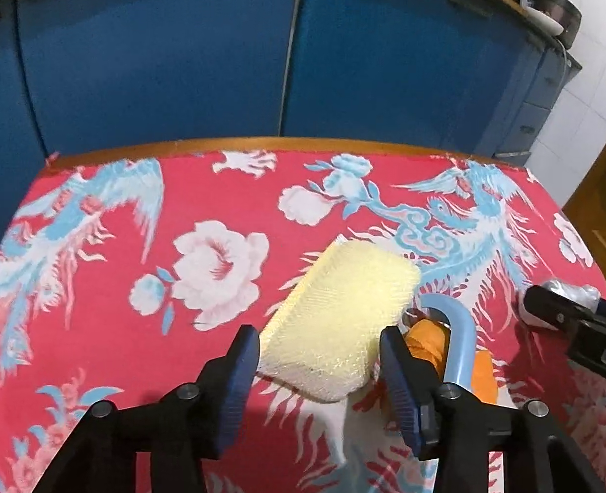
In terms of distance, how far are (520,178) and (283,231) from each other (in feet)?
0.972

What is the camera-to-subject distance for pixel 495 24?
458 millimetres

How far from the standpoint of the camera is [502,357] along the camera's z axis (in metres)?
0.147

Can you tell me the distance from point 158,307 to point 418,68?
608mm

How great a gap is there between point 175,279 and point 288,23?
0.384m

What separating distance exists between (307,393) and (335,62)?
1.566 feet

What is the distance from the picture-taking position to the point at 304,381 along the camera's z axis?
0.122m

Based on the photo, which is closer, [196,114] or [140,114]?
[140,114]

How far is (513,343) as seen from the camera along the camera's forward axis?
6.05 inches

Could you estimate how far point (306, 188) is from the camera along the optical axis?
0.732ft

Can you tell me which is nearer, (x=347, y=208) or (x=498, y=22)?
(x=347, y=208)

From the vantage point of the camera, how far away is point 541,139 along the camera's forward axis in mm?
1006

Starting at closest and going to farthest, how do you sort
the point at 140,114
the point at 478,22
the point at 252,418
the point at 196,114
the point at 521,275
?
the point at 252,418 → the point at 521,275 → the point at 140,114 → the point at 196,114 → the point at 478,22

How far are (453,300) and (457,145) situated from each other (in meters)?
0.805

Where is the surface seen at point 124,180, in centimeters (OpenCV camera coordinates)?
(-14.4, -5.3, 21.1)

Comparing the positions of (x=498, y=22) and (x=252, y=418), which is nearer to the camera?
(x=252, y=418)

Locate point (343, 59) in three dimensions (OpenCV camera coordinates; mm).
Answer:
(61, -308, 430)

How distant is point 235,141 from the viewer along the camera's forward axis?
0.830ft

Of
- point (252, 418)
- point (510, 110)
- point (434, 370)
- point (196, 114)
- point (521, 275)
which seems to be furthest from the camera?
point (510, 110)

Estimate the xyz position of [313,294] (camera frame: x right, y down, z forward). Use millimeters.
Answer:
(5, 23, 145)

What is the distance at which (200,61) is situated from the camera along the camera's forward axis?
0.340 m

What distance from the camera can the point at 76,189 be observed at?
7.89 inches

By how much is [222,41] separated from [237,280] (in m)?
0.343
